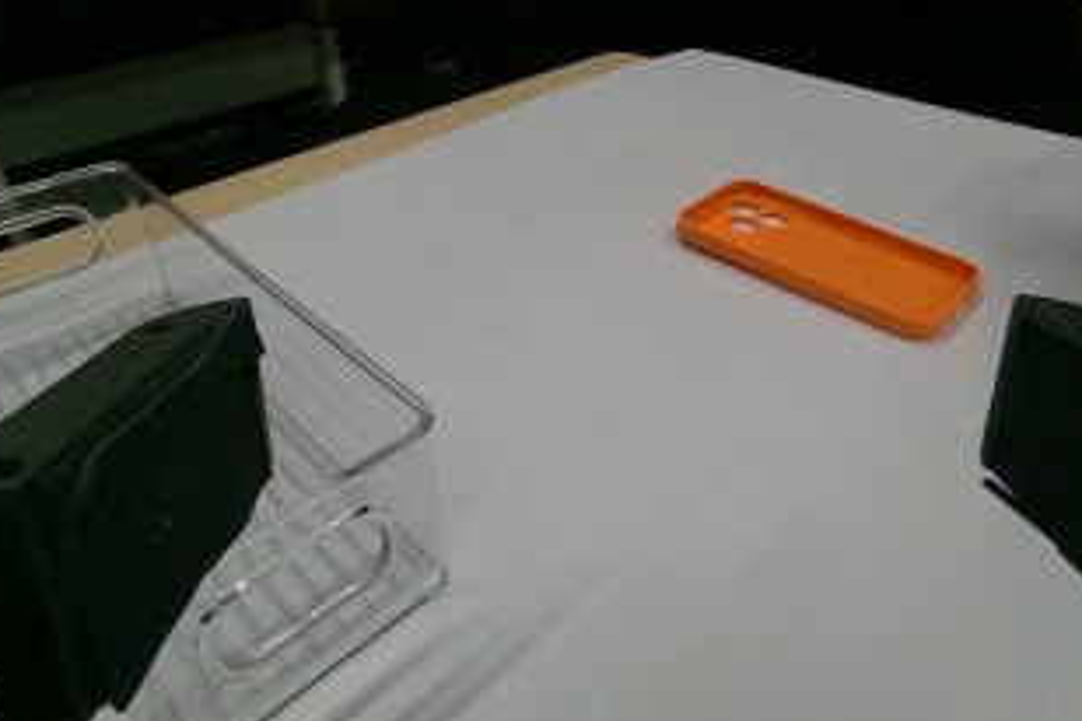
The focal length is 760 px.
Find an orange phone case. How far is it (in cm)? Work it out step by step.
Pixel: (831, 257)
Endpoints: (690, 206), (966, 310)
Apparent span = √((966 − 690)² + (310 − 206)²) = 295 px
Physical span ≈ 15.9 cm
Depth = focal length × physical span ÷ apparent span = 760 × 15.9 ÷ 295 = 41.0 cm
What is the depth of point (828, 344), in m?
0.361
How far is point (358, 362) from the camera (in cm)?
23.8
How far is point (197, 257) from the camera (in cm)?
32.6
